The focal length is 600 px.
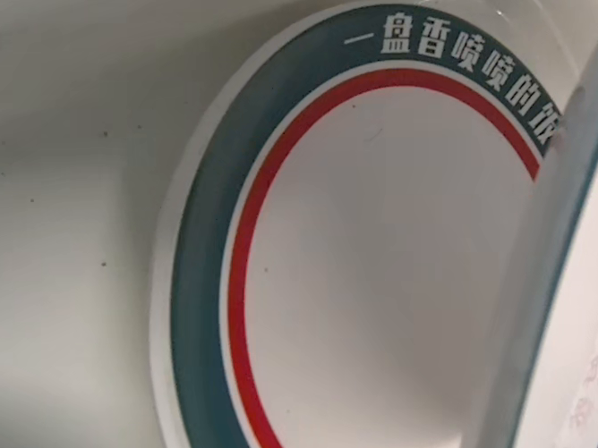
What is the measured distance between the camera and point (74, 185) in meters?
0.151

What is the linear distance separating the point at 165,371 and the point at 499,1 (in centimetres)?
15.5

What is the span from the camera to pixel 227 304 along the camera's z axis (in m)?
0.166

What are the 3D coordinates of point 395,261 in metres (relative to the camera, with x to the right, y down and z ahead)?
(0.033, 0.012, 0.195)

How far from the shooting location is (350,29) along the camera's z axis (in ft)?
0.590

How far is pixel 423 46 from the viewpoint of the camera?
0.195 metres

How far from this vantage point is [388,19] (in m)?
0.186

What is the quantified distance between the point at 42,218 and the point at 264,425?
0.237ft

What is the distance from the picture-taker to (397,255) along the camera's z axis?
0.196m

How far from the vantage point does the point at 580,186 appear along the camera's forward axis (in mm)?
75

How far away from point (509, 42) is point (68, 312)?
16.3 cm

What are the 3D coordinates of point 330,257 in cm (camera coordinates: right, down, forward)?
(1.1, 1.0, 18.4)

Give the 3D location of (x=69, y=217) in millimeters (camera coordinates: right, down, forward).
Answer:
(-48, -2, 151)

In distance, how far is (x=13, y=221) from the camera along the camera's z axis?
0.145 metres

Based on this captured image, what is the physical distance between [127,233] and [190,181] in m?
0.018

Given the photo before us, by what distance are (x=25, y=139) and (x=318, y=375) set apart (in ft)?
0.301

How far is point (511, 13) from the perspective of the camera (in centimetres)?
20.9

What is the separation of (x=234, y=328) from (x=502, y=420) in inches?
4.09
